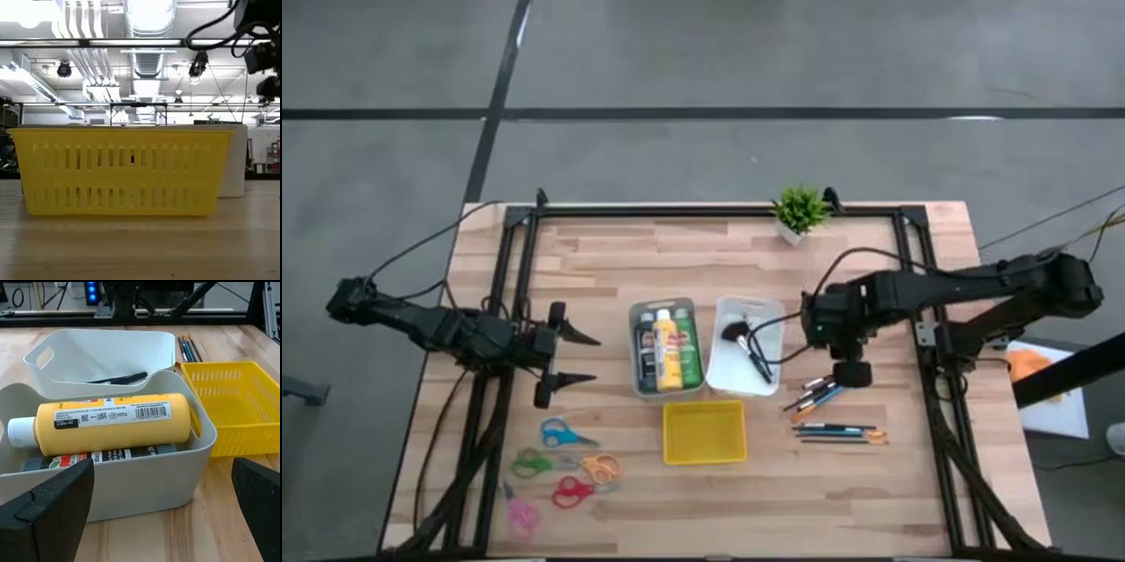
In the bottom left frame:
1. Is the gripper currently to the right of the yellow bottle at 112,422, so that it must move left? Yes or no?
Yes.
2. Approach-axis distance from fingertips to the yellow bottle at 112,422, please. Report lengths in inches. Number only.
4.4
